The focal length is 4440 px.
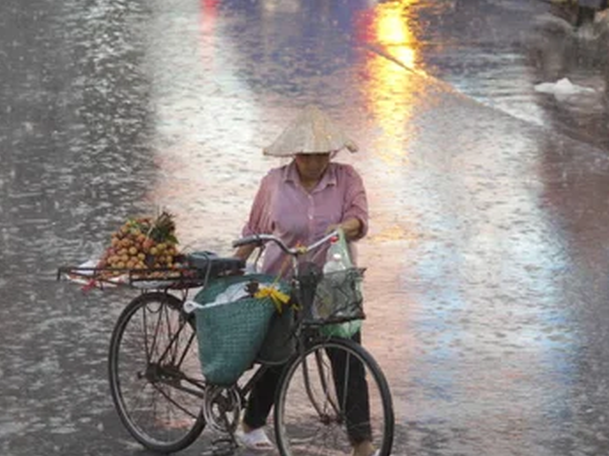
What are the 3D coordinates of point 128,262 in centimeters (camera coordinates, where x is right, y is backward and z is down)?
(-68, -1721, 13)

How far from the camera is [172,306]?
1801 centimetres

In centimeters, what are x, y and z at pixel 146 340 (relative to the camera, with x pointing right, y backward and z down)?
(-66, -1845, 47)

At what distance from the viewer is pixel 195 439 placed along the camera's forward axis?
17947 millimetres

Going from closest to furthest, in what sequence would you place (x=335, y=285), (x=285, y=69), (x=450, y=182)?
(x=335, y=285)
(x=450, y=182)
(x=285, y=69)

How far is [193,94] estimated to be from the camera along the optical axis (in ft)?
107

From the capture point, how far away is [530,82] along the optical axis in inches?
1331

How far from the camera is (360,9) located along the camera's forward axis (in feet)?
130

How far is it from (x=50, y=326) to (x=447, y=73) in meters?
13.2

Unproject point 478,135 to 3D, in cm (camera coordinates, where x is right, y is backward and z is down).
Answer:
(118, -3018, -63)

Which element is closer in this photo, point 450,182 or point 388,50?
point 450,182

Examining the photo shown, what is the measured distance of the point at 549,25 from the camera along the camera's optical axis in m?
38.6

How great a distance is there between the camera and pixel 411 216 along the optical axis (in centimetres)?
2588

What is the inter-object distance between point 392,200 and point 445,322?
4951mm

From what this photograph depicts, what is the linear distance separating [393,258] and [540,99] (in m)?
8.72

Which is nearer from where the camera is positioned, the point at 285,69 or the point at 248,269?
the point at 248,269

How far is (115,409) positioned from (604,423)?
6.72ft

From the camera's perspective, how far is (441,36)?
122 feet

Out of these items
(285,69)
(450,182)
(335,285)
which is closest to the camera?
(335,285)

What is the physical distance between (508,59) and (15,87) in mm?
4763

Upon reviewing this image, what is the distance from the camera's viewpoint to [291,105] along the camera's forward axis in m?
31.7

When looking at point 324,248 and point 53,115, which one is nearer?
point 324,248

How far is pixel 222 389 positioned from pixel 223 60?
17.6 m
